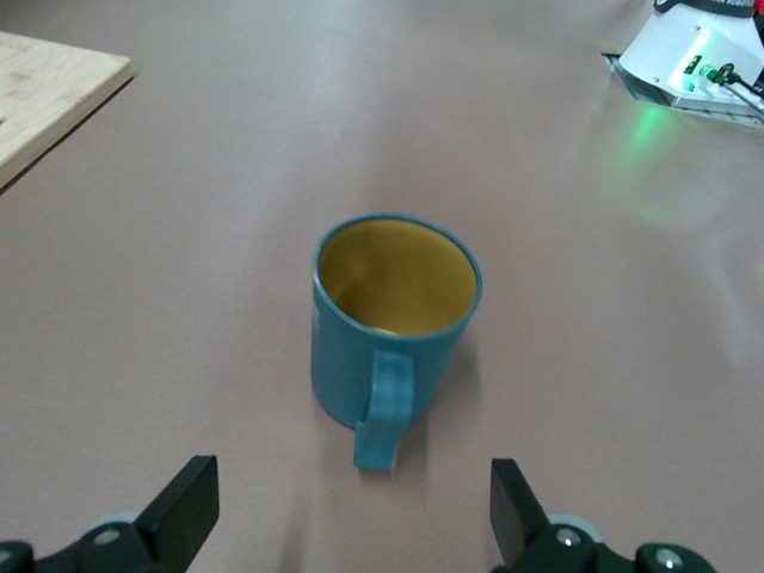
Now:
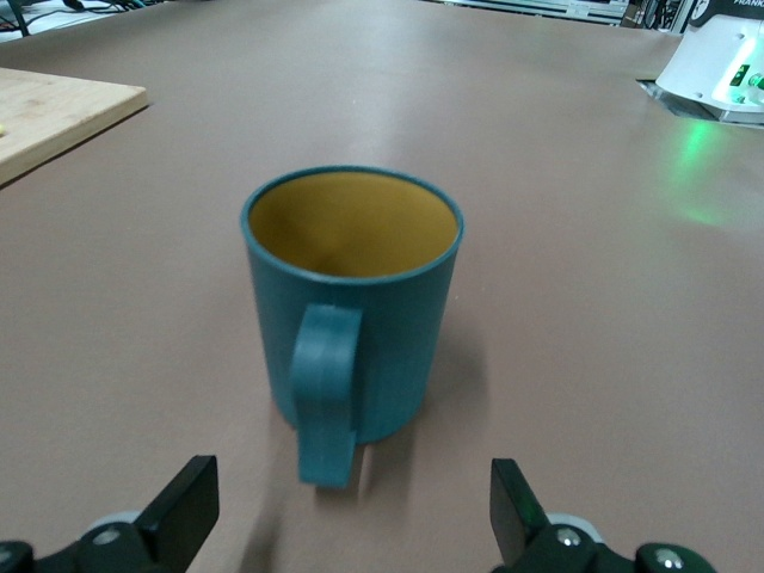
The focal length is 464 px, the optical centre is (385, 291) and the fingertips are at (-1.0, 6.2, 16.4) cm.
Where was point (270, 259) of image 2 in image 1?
[341, 315]
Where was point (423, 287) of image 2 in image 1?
[455, 335]
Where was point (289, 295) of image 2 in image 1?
[356, 343]
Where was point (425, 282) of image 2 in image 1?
[457, 332]
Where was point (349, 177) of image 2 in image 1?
[386, 224]
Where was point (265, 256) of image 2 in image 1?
[336, 311]
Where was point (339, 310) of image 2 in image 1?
[398, 357]
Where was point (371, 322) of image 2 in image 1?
[418, 361]
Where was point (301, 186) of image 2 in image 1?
[351, 233]
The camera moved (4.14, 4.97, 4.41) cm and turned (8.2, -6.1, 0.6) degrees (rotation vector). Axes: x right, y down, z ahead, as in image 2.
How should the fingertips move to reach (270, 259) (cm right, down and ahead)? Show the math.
Match in image 1: (341, 315)
Lens distortion: small
With the camera's turn undone = (341, 315) rotated by (-8.2, 6.1, -0.6) degrees = (391, 383)
Shift in y = 383 − 259 = 124 px
Pixels from centre = 383 − 291 = 92 px
Depth = (focal length × move down − pixels from centre × move ahead) / shift = (464 × 4.97 − 92 × 4.41) / 124 = (2306.08 − 405.72) / 124 = 1900.36 / 124 = 15.3 cm
Right of the camera = (x − centre x) × depth / focal length = (270 − 385) × 15.3 / 464 = -3.8 cm
Down from the camera = (y − centre y) × depth / focal length = (259 − 291) × 15.3 / 464 = -1.1 cm
From the fingertips = (right, down, depth) − fingertips = (-3.8, -1.1, 15.3) − (-1.0, 6.2, 16.4) = (-2.8, -7.3, -1.1) cm
Is that point where the fingertips would close? no
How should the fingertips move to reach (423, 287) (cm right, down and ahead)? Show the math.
Match in image 1: (455, 335)
Lens distortion: small
With the camera's turn undone = (455, 335) rotated by (-8.2, 6.1, -0.6) degrees = (510, 404)
Shift in y = 404 − 287 = 117 px
Pixels from centre = 404 − 291 = 113 px
Depth = (focal length × move down − pixels from centre × move ahead) / shift = (464 × 4.97 − 113 × 4.41) / 117 = (2306.08 − 498.33) / 117 = 1807.75 / 117 = 15.5 cm
Right of the camera = (x − centre x) × depth / focal length = (423 − 385) × 15.5 / 464 = 1.3 cm
Down from the camera = (y − centre y) × depth / focal length = (287 − 291) × 15.5 / 464 = -0.1 cm
From the fingertips = (right, down, depth) − fingertips = (1.3, -0.1, 15.5) − (-1.0, 6.2, 16.4) = (2.3, -6.3, -0.9) cm
Is that point where the fingertips would close? no
